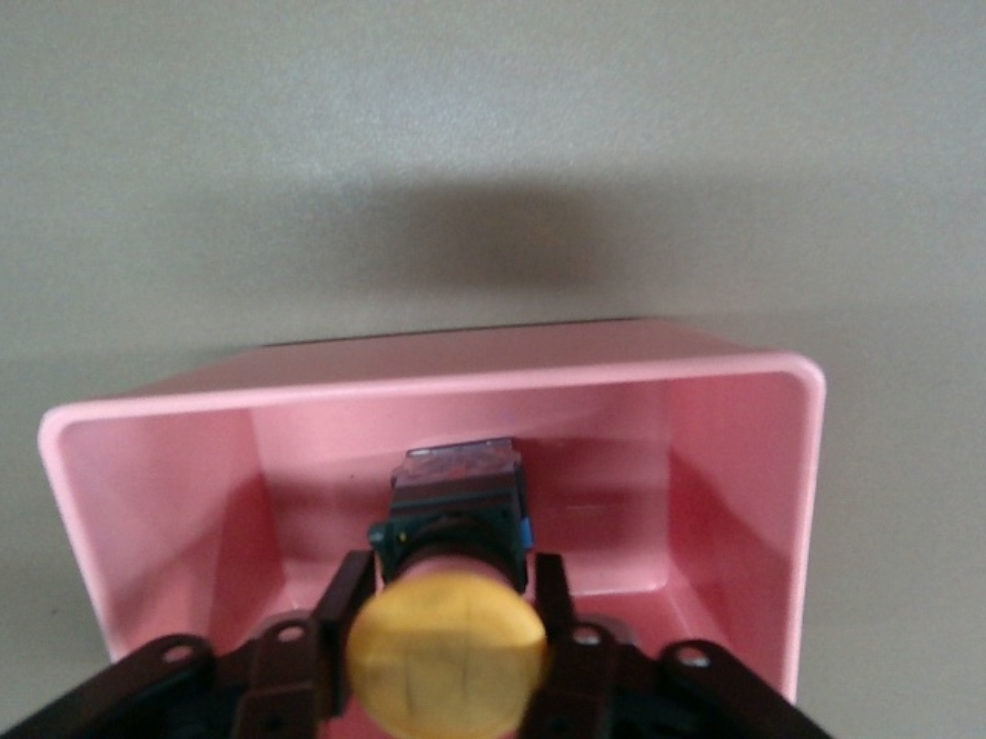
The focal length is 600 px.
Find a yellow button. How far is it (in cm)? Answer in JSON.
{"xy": [447, 647], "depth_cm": 11.1}
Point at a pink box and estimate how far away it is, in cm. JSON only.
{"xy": [217, 488], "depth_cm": 16.2}
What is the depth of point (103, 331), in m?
0.18
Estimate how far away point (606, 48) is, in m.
0.16
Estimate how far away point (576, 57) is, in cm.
16.1
